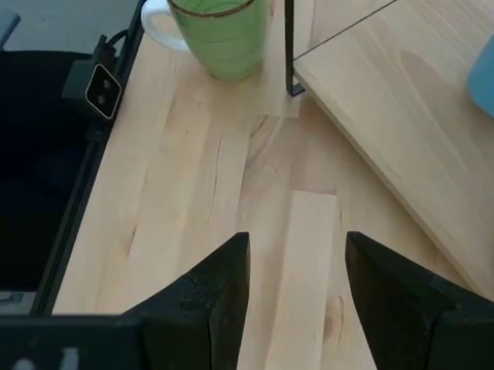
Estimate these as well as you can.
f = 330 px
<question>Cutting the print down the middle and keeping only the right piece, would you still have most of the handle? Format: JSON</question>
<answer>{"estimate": "no"}</answer>
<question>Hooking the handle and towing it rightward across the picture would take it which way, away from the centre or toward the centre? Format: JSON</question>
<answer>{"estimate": "toward the centre"}</answer>
